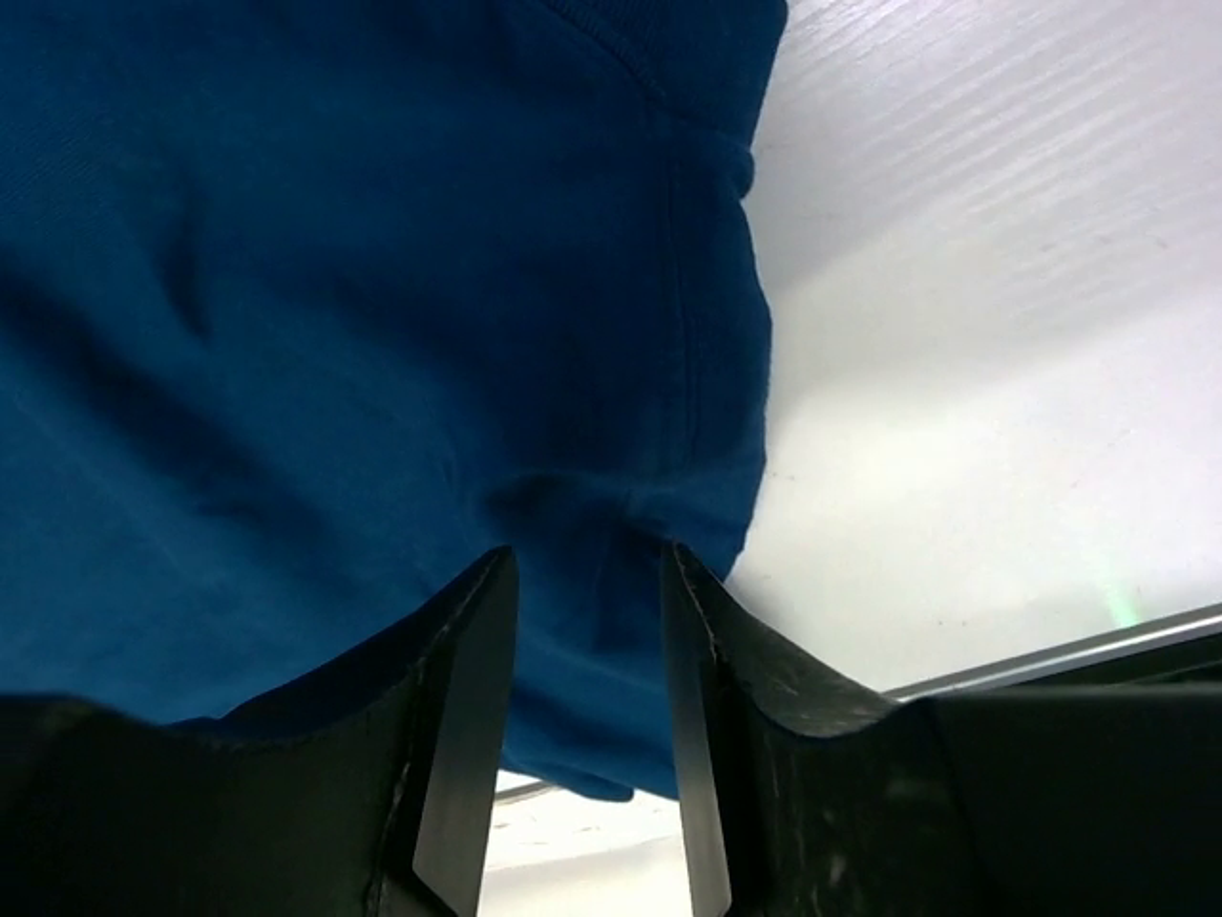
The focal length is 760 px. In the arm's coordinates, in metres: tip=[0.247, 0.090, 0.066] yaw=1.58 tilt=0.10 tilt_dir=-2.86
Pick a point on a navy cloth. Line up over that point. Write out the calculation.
Navy cloth: at (379, 287)
Going straight down, the gripper lands at: (595, 445)
Error right in the picture ~ -0.044 m
Error up in the picture ~ 0.036 m
Picture right, in the arm's axes = (cos(yaw), sin(yaw)) = (cos(1.58), sin(1.58)) = (-0.009, 1.000)
Picture up, in the arm's axes = (-sin(yaw), cos(yaw)) = (-1.000, -0.009)
Move = error right * picture right + error up * picture up = -0.044 * (-0.009, 1.000) + 0.036 * (-1.000, -0.009) = (-0.036, -0.044) m
Target = tip + move = (0.247, 0.090) + (-0.036, -0.044) = (0.211, 0.046) m
Distance to move = sqrt((-0.036)**2 + (-0.044)**2) = 0.057 m
Lined up already (within 0.02 m)? 0.057 >= 0.02, so no
